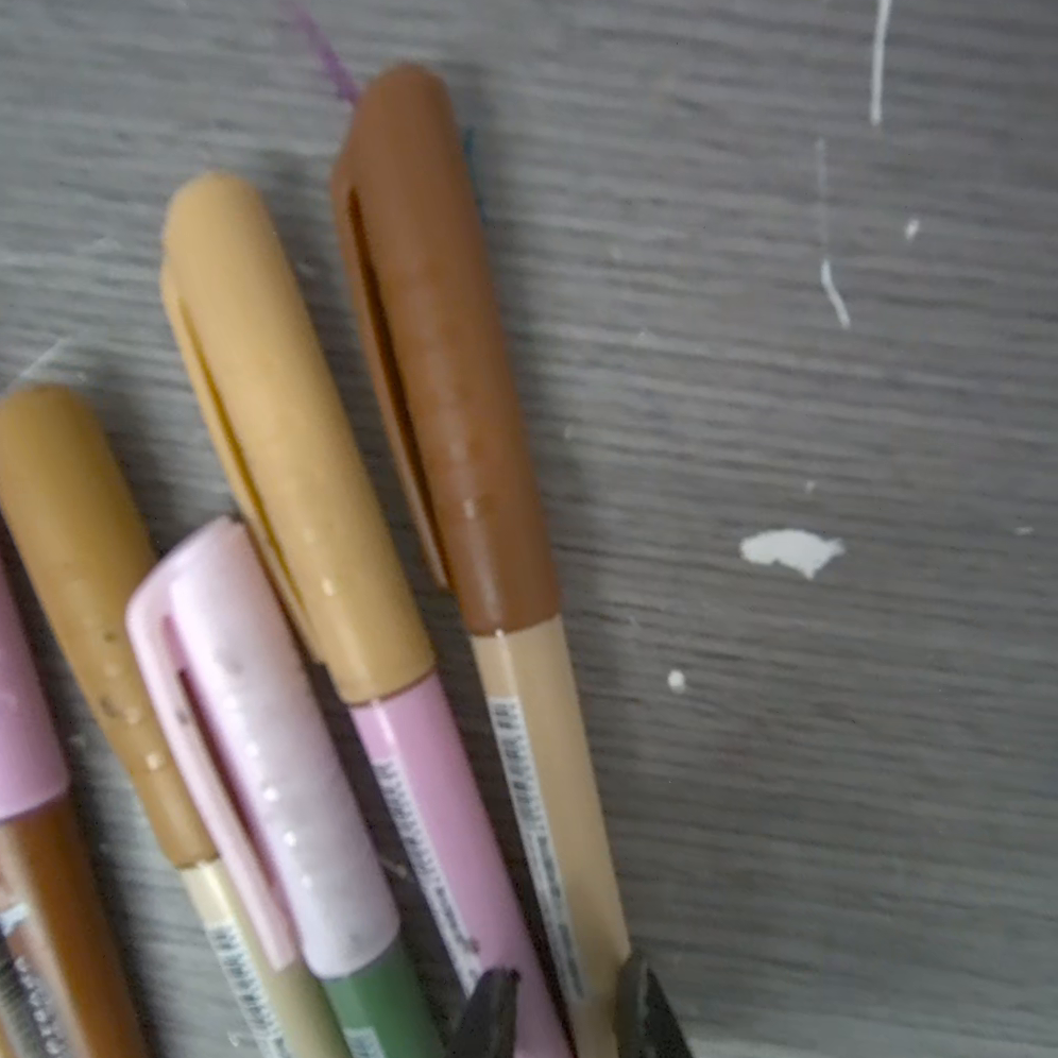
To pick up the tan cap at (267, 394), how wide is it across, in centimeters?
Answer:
Just about 1.7 cm.
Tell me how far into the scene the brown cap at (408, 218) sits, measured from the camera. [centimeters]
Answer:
Approximately 7.7 cm.
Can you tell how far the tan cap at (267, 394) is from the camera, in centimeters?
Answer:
8.3 cm from the camera.
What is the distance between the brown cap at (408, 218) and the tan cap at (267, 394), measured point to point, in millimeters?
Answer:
Approximately 25 mm.
